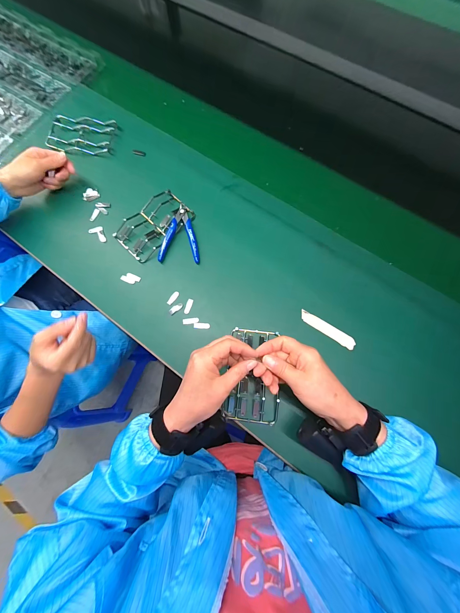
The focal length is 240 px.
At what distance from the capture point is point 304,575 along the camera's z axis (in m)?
0.20

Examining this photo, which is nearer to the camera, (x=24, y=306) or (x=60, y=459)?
(x=24, y=306)

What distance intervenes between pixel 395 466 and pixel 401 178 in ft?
4.03

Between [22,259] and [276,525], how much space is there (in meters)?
0.80

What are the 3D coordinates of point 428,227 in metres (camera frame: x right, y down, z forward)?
(0.388, -0.153, 0.469)

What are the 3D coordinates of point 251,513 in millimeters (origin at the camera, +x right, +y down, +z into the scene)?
(24, 231, 268)

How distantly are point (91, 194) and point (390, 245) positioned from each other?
649mm

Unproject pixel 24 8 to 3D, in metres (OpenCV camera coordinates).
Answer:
(-0.567, -0.821, 0.663)

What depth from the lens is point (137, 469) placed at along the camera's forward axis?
0.934 feet

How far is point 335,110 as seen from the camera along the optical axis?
3.482 feet

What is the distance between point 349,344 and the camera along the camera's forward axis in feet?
1.35

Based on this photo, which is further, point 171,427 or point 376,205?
point 376,205

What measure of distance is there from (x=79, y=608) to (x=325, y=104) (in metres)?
1.54

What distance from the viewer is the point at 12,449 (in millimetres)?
386

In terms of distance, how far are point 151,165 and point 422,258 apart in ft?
2.00

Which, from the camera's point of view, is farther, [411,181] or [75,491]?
[411,181]

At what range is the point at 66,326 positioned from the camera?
1.104ft

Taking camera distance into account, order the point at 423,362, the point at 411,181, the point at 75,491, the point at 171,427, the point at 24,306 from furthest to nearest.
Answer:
the point at 411,181
the point at 24,306
the point at 423,362
the point at 75,491
the point at 171,427

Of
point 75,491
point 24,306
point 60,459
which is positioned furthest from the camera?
point 60,459

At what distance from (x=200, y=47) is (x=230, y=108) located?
0.29 m

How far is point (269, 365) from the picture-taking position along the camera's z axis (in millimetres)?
320

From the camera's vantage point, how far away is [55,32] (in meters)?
0.64

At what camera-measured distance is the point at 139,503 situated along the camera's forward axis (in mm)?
291
